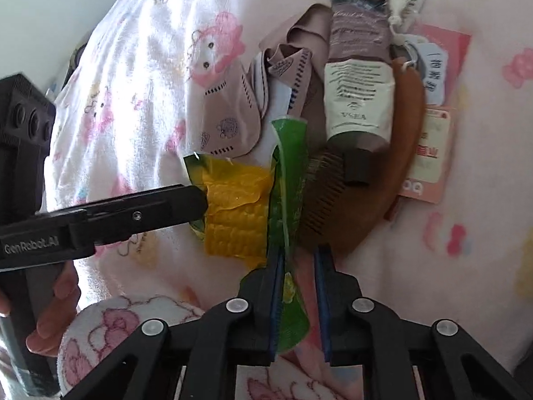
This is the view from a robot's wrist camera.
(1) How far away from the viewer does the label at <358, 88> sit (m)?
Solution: 0.134 metres.
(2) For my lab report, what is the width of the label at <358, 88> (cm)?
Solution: 3.5 centimetres.
